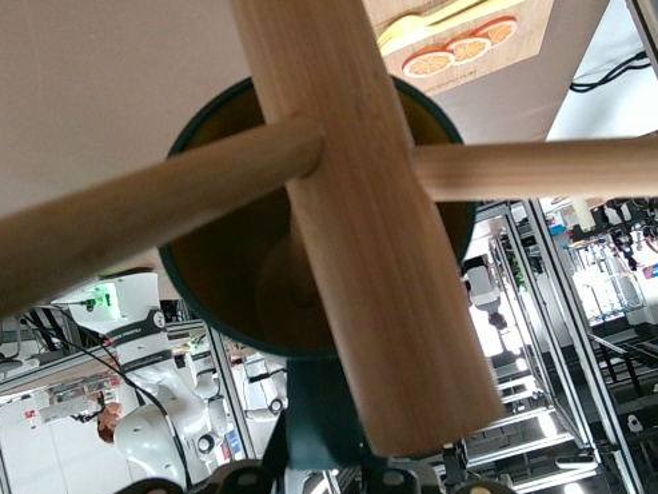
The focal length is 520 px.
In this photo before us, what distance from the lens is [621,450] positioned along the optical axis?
1465mm

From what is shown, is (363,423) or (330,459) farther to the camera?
(330,459)

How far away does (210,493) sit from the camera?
4.70 inches

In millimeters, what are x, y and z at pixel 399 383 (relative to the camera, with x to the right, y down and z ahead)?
(11, 22, 80)

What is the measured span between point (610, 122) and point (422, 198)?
4.528 feet

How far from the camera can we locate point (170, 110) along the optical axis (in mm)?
548

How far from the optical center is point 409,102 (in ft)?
0.440

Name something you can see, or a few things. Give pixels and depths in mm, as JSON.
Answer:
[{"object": "peg", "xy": [107, 228], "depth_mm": 58}]

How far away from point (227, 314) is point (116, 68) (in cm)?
39.2

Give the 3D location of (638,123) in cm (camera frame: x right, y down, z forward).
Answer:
(85.1, -34.0, 136.8)

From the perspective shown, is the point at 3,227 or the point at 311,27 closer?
the point at 3,227

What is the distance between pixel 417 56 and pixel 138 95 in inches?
11.18

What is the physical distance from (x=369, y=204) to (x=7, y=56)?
1.387ft

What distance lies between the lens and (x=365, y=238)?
3.30 inches

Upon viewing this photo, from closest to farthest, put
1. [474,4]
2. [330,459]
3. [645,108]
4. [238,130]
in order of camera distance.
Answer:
[330,459], [238,130], [474,4], [645,108]

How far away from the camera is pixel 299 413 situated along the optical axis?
0.128m

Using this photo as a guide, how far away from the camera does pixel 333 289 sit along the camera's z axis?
0.087 meters

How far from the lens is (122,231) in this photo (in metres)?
0.059
